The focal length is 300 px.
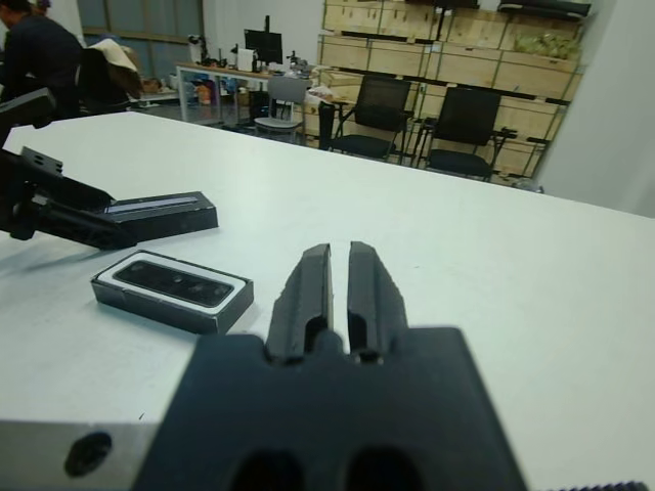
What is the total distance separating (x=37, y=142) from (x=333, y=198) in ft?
1.847

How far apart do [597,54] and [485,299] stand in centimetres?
296.5

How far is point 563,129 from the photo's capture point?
2419 millimetres

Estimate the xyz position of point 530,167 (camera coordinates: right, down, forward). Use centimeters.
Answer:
(170.2, -84.4, 267.9)

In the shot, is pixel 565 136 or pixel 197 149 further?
pixel 565 136

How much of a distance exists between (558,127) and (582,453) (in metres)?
3.092

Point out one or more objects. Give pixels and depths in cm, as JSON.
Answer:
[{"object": "person", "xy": [30, 50], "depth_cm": 150.9}]

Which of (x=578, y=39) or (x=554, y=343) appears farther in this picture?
(x=578, y=39)

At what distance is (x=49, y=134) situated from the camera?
1.955ft

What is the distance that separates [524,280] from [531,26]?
10.298 feet

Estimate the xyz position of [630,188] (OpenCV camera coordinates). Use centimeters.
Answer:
(184.5, -46.6, 187.2)

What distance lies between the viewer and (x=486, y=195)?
585mm

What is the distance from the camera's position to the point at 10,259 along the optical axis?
264mm

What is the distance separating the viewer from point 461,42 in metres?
2.620

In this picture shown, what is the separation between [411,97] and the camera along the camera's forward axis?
2790mm

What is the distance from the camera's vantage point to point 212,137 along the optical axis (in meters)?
0.704

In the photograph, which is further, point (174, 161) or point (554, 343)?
point (174, 161)

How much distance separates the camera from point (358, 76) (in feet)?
9.922
